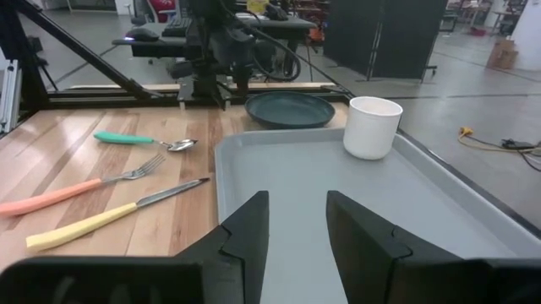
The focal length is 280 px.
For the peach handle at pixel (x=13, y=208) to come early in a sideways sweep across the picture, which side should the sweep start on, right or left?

Left

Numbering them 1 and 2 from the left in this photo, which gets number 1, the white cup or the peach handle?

The peach handle

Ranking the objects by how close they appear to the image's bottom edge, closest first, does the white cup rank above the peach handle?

No

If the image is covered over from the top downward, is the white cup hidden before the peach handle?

Yes

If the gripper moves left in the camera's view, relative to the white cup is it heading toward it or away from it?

Away from it

